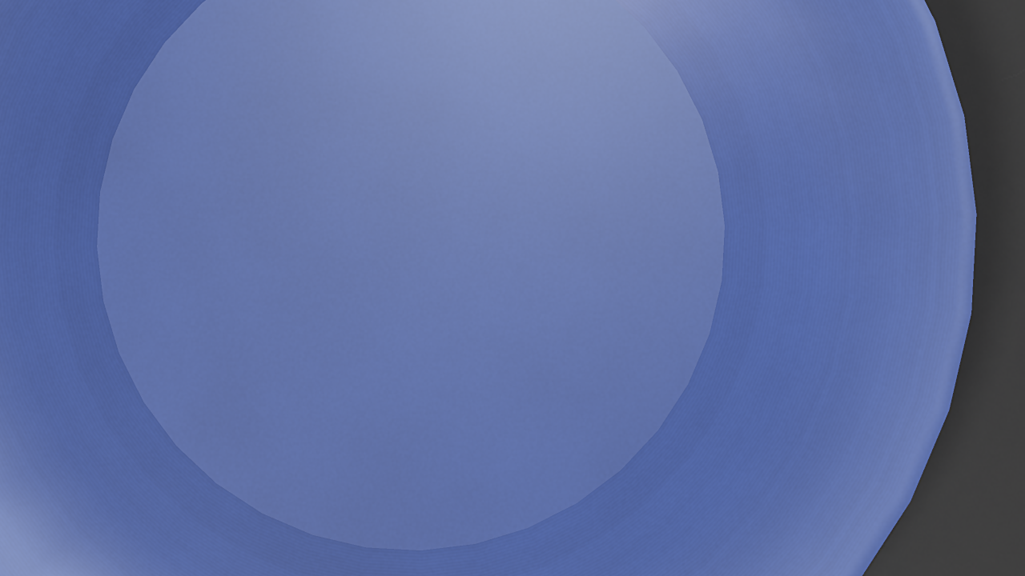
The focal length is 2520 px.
For this image, determine the depth of point column 381, row 562. (Unit: millimeters)
About 467 millimeters.
I'm checking: point column 450, row 234 further than 230 millimeters from the camera? Return a boolean.
True
How far from the camera would you say point column 783, row 196 is (millimeters)?
About 465 millimeters.
I want to know how far point column 835, row 414 is from the camera. (Unit: millimeters)
About 458 millimeters.
So how far away from us is point column 921, row 64 in this picture (millimeters)?
About 454 millimeters.
From this vantage point, how far off is point column 788, row 91 (millimeters)?
About 463 millimeters.
